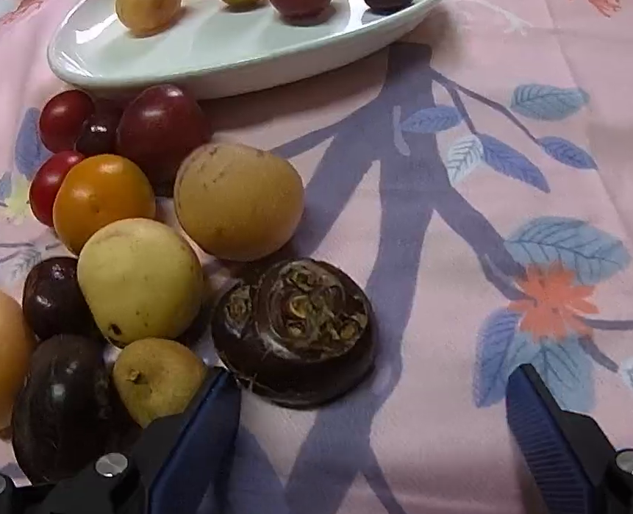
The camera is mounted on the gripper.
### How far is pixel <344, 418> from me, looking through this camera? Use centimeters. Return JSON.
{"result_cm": 11.7}

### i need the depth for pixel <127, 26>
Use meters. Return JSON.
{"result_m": 0.255}

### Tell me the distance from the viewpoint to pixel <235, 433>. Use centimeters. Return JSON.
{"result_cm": 11.6}

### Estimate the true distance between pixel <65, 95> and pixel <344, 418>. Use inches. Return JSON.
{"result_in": 7.8}

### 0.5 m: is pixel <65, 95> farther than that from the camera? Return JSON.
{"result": false}

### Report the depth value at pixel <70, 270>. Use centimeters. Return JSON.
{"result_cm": 13.4}

